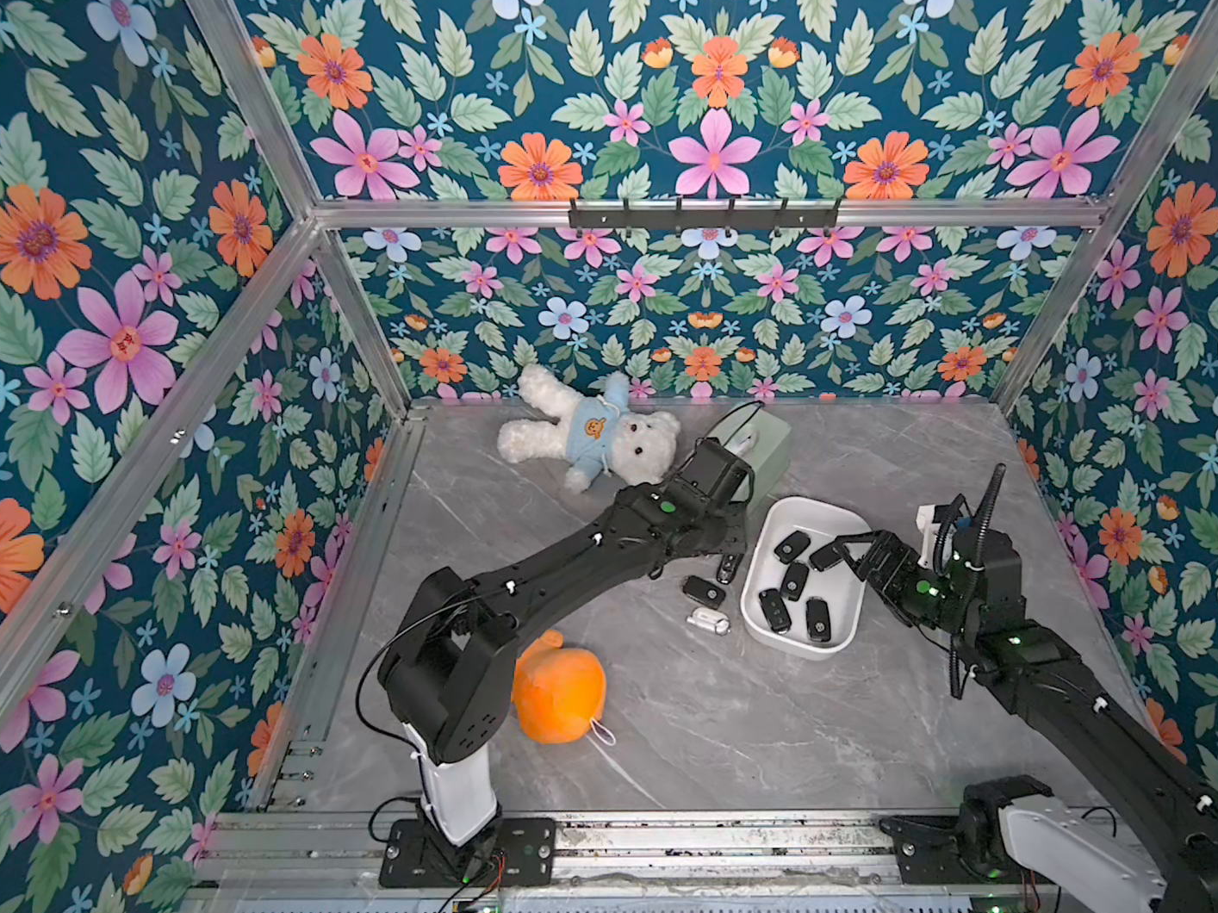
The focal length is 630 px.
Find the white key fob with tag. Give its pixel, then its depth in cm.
(704, 617), 93.7 cm
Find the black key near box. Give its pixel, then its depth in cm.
(776, 605), 94.1 cm
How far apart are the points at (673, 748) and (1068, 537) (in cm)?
76.3
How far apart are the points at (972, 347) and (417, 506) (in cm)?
104.1
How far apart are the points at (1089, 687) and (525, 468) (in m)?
0.864
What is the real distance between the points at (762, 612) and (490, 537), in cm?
46.0
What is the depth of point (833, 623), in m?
0.931
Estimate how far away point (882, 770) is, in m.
0.815
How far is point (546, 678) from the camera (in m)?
0.795
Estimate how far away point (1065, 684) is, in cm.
55.8
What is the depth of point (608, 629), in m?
0.935
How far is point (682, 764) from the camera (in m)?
0.820
